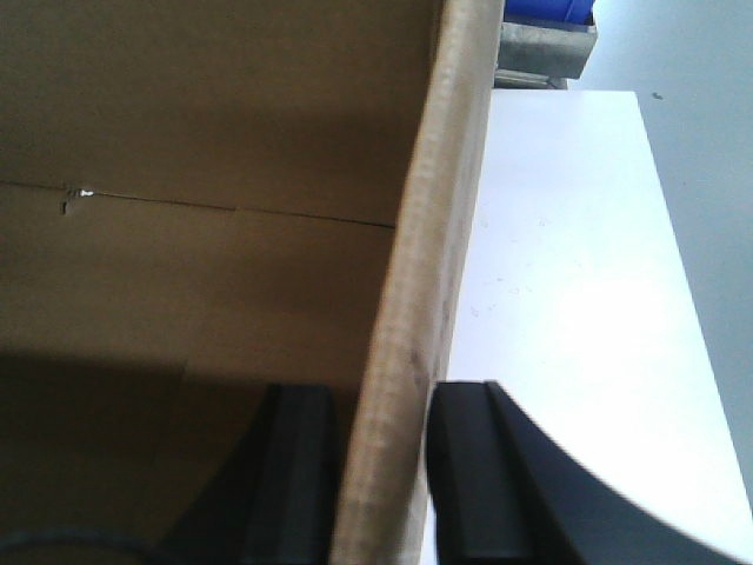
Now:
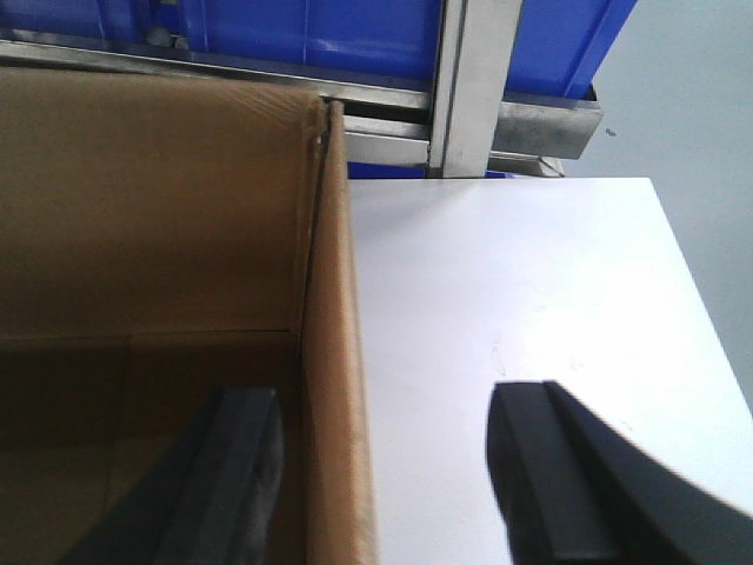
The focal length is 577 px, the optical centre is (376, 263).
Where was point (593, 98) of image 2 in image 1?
[591, 23]
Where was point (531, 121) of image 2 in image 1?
[535, 42]
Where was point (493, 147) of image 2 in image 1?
[503, 64]
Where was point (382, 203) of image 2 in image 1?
hidden
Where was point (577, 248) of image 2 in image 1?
[560, 144]
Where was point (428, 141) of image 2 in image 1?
hidden
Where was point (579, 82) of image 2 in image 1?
[578, 8]
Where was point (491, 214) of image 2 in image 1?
[491, 116]
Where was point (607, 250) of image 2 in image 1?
[586, 145]
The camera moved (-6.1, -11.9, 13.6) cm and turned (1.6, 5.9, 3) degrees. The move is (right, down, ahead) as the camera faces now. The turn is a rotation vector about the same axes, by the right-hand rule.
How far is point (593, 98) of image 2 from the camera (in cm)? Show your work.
In image 1: (591, 23)
Lens distortion: small
Corrected for the turn = (591, 23) rotated by (-1.6, -5.9, -3) degrees = (512, 40)
Shift in x = 512 − 593 = -81 px
Pixels from centre = 512 − 376 = 136 px
Depth = (focal length × move right − pixels from centre × move ahead) / shift = (577 × (-6.1) − 136 × 13.6) / (-81) = (-3519.7 − 1849.6) / (-81) = -5369.3 / (-81) = 66.3 cm
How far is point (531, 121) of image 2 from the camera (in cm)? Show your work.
In image 1: (535, 42)
Lens distortion: small
Corrected for the turn = (535, 42) rotated by (-1.6, -5.9, -3) degrees = (460, 59)
Shift in x = 460 − 531 = -71 px
Pixels from centre = 460 − 376 = 84 px
Depth = (focal length × move right − pixels from centre × move ahead) / shift = (577 × (-6.1) − 84 × 13.6) / (-71) = (-3519.7 − 1142.4) / (-71) = -4662.1 / (-71) = 65.7 cm
